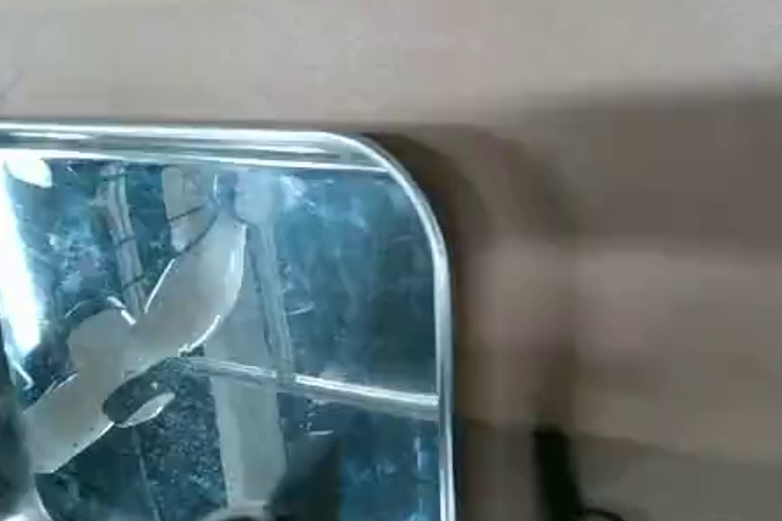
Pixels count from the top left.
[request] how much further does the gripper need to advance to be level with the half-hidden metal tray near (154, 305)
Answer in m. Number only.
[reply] 0.056
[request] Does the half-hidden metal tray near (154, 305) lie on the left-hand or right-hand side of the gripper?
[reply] left
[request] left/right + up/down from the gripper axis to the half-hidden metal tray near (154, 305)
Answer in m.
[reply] left by 0.091, up by 0.022
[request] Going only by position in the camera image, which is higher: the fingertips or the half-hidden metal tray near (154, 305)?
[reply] the half-hidden metal tray near (154, 305)
